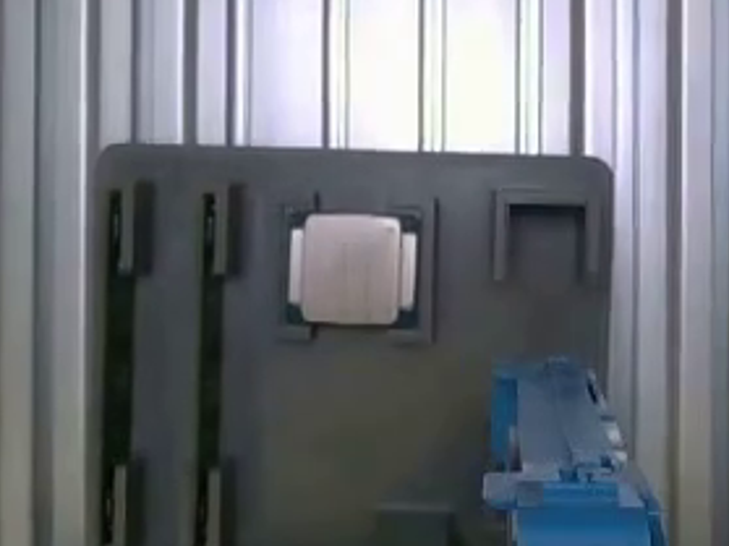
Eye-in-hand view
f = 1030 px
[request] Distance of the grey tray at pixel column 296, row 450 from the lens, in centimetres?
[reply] 42.2 cm or so.
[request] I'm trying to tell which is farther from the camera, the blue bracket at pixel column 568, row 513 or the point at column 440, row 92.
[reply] That would be the point at column 440, row 92.
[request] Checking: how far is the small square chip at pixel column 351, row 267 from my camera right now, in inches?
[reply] About 15.8 in from the camera.
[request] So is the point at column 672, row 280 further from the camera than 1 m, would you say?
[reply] Nope
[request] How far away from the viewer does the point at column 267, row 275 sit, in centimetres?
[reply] 42.0 cm.
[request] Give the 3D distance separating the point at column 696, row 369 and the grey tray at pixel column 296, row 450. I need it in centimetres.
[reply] Somewhere around 16.4 cm.
